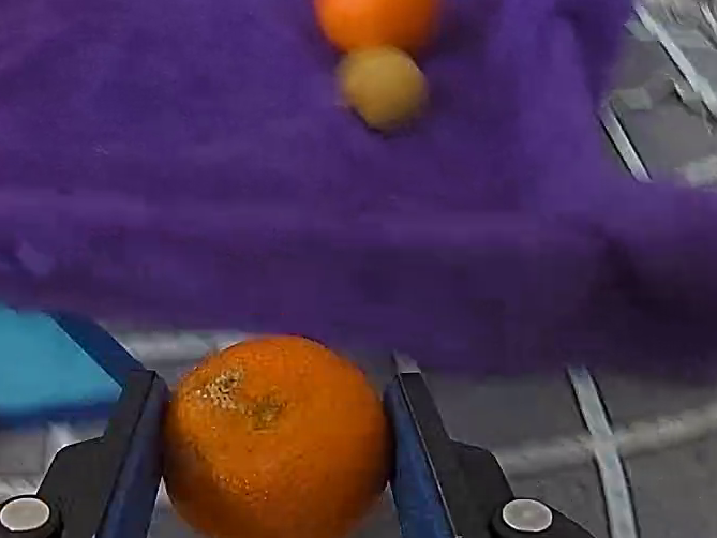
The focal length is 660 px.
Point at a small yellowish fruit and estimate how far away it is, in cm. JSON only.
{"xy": [382, 88], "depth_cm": 19.0}
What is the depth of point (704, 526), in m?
0.114
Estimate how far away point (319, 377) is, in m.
0.101
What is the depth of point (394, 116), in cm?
19.3
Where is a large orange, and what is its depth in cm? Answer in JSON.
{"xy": [277, 447], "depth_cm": 9.2}
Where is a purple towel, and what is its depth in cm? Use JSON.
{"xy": [157, 93], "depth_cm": 22.3}
